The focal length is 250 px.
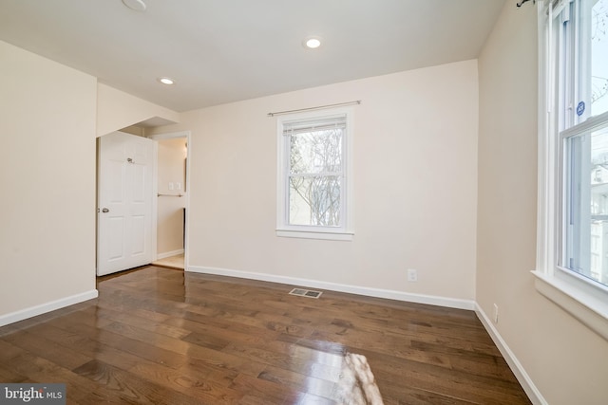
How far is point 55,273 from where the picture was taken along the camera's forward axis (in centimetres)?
255

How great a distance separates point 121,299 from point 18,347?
938 millimetres

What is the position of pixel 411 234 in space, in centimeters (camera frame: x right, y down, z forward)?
(118, 35, 270)

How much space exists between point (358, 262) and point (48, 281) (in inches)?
128

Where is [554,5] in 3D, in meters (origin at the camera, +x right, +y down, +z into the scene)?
(1.27, -1.00, 1.25)

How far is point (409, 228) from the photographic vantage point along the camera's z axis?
2705 millimetres

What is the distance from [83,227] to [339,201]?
2.95 m

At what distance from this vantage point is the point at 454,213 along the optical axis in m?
2.55

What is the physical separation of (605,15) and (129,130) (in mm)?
5230

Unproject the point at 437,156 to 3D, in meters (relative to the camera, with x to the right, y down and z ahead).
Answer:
(1.40, -0.49, 2.60)

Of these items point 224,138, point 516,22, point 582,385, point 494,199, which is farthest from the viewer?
point 224,138

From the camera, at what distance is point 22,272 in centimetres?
233

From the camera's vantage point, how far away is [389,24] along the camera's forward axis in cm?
199

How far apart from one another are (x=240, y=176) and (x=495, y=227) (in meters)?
2.96

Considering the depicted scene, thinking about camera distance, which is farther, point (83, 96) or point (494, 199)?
point (83, 96)

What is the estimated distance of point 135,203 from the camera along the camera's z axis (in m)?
4.04

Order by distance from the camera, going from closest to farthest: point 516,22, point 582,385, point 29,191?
point 582,385
point 516,22
point 29,191

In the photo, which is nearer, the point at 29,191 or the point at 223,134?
the point at 29,191

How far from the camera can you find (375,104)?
9.30ft

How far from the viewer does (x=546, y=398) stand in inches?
48.1

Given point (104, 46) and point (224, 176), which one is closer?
point (104, 46)

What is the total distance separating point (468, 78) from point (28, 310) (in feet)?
15.9

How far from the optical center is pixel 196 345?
6.19ft
